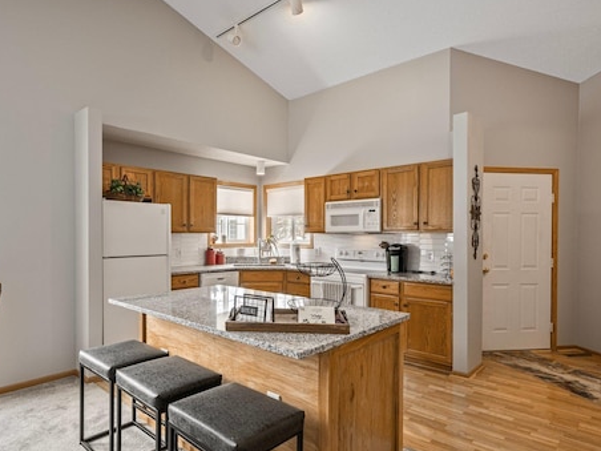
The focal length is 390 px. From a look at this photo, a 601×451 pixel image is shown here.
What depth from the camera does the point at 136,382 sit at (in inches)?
73.8

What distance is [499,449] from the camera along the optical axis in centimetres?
255

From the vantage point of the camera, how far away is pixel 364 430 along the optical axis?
1.90 m

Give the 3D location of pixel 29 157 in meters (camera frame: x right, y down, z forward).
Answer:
(-2.43, -0.61, 3.28)

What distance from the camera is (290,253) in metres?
5.96

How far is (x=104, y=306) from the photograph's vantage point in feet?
11.4

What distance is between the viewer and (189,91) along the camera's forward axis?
4.62 metres

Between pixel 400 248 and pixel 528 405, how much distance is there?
203cm

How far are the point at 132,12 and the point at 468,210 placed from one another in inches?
157

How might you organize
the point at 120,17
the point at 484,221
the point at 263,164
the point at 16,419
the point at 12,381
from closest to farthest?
1. the point at 16,419
2. the point at 12,381
3. the point at 120,17
4. the point at 484,221
5. the point at 263,164

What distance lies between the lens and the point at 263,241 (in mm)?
6149

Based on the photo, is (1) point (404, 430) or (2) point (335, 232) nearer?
(1) point (404, 430)

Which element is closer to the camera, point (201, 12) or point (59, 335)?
point (59, 335)

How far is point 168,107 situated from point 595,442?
4.73m

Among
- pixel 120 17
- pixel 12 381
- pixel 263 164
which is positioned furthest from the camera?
pixel 263 164

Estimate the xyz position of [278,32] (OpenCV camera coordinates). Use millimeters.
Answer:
(-283, -2277, 4724)

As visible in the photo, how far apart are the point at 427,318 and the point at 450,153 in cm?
181

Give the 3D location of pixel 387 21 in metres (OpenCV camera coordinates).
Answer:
(0.88, -2.11, 4.28)

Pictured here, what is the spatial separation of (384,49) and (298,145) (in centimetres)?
177

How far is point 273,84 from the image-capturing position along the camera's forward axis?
19.0ft

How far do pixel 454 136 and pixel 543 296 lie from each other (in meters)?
2.35

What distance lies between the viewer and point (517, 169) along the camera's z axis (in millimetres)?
4786

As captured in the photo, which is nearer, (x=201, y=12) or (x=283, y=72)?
(x=201, y=12)
